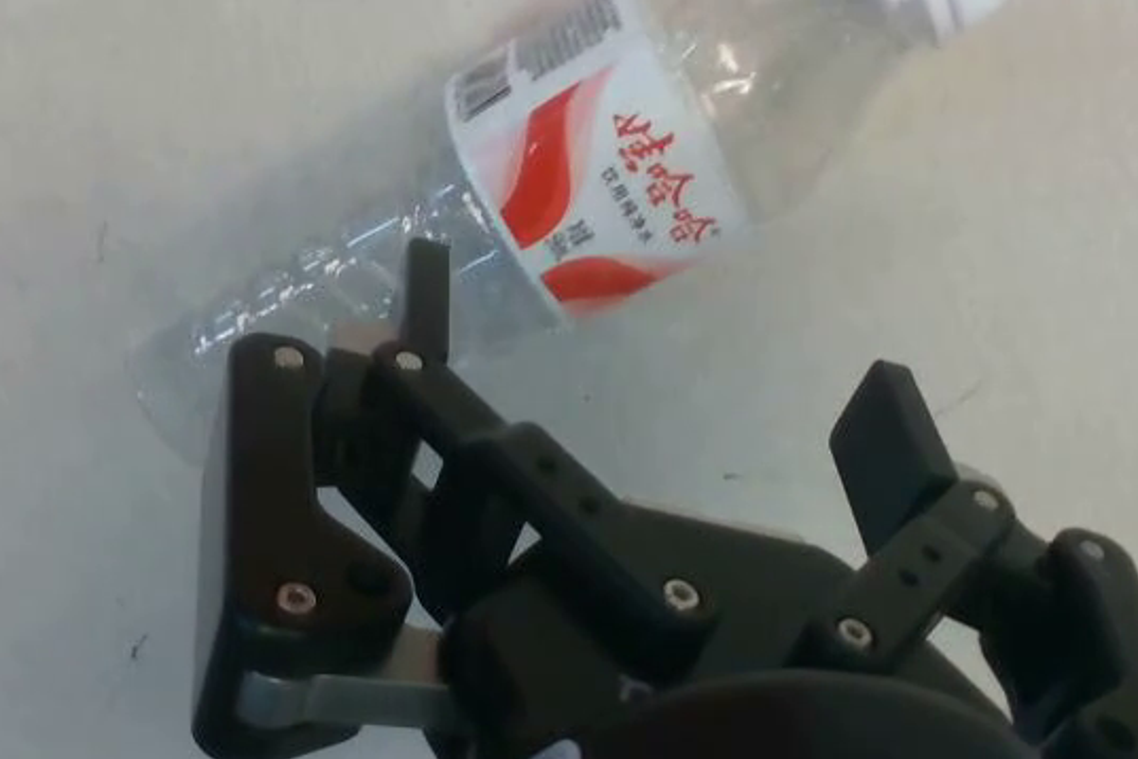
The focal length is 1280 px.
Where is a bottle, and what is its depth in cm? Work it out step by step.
Location: (617, 143)
Opposite edges: (494, 52), (636, 293)
Apparent size = sqrt((636 - 494)^2 + (293 - 52)^2) = 280 px
Physical size: about 6.5 cm
Distance from the camera = focal length * physical size / apparent size = 1280 * 6.5 / 280 = 29.7 cm
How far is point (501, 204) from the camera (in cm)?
29.1
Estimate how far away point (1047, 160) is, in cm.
35.3
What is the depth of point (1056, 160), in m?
0.353
